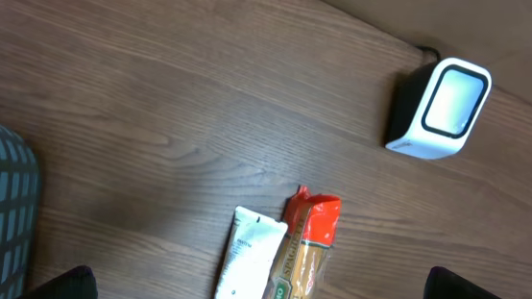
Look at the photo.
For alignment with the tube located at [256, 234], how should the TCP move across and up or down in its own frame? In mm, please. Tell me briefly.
Go 2 mm to the right and 160 mm down.
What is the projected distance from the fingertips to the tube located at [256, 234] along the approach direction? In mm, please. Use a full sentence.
The gripper's remaining advance to be level with the tube located at [256, 234] is 238 mm.
